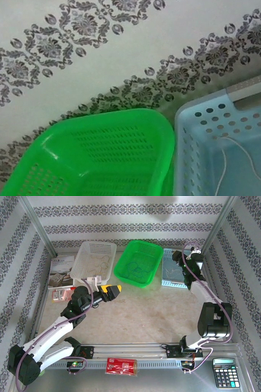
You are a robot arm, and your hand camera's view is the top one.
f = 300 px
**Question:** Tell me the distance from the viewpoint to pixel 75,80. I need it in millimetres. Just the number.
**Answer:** 426

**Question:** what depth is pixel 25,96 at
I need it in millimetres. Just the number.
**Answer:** 443

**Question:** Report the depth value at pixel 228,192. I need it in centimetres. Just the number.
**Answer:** 33.6

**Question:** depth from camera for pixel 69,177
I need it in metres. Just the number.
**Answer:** 0.487

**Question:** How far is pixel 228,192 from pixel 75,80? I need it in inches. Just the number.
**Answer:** 9.8

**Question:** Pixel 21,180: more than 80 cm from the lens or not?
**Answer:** No.

